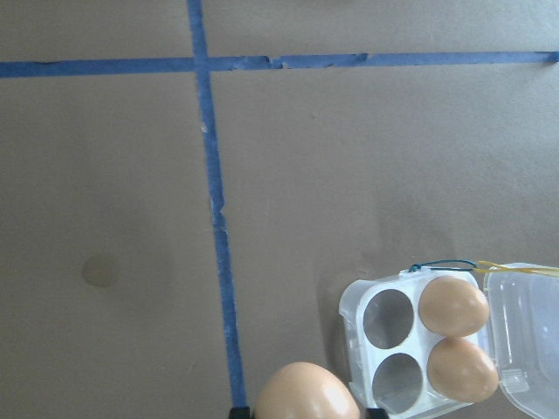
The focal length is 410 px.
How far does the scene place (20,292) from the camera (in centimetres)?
25.1

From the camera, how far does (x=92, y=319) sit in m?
0.263

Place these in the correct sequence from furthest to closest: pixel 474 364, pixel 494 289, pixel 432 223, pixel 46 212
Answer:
pixel 432 223 → pixel 494 289 → pixel 474 364 → pixel 46 212

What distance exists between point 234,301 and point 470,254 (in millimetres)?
208

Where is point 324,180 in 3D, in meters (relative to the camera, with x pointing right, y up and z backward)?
(0.034, 0.024, -0.313)

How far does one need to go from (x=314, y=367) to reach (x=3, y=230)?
0.683ft

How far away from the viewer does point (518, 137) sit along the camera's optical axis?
14.64 inches

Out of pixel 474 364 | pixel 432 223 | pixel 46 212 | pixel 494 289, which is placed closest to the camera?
pixel 46 212

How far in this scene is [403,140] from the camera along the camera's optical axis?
335mm

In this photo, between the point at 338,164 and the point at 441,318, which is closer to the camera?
the point at 441,318

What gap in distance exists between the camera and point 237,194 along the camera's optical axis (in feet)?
0.961

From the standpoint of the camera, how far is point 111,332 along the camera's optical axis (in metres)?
0.266

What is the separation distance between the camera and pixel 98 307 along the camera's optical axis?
26.4 cm

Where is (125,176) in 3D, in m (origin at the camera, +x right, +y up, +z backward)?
(-0.103, 0.023, -0.271)

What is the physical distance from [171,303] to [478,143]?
0.947 ft

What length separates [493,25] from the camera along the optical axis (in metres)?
0.367

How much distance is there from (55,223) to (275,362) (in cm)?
17.8

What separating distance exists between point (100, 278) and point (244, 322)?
0.101m

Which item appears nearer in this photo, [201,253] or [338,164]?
[201,253]

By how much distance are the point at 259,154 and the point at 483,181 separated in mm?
204

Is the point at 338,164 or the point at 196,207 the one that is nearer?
the point at 196,207

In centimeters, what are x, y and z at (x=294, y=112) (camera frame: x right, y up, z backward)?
(1.1, 7.6, -30.8)

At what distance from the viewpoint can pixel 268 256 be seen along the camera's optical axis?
29.8 cm
